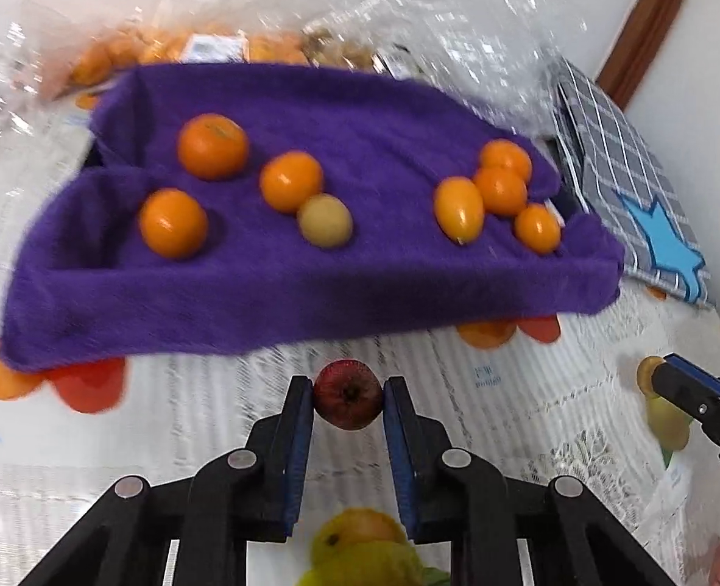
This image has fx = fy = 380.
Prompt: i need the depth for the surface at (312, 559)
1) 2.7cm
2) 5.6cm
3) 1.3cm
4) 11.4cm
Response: 4)

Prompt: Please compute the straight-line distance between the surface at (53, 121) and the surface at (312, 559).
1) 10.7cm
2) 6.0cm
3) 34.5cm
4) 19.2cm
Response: 3)

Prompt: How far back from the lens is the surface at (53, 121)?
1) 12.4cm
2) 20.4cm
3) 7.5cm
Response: 2)

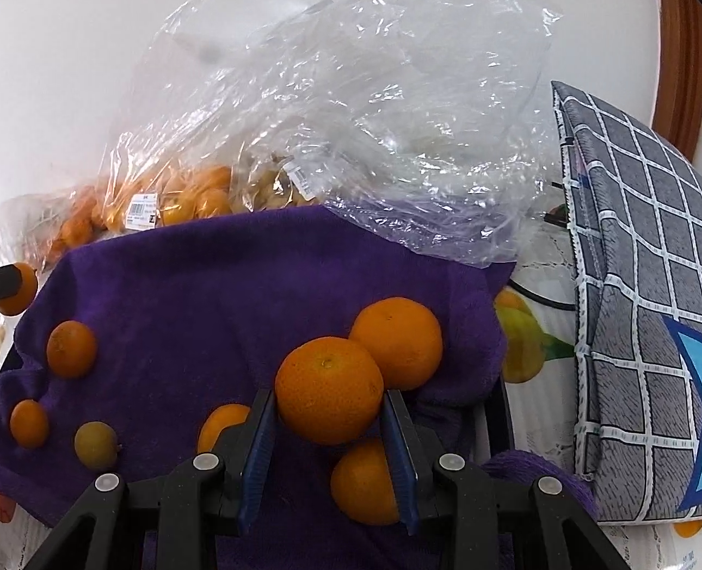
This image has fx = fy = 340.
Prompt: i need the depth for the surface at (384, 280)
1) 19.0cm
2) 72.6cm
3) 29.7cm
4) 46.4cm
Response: 1)

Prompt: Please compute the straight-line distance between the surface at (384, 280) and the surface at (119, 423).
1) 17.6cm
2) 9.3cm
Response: 1)

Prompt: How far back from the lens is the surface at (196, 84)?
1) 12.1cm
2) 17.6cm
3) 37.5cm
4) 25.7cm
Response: 4)

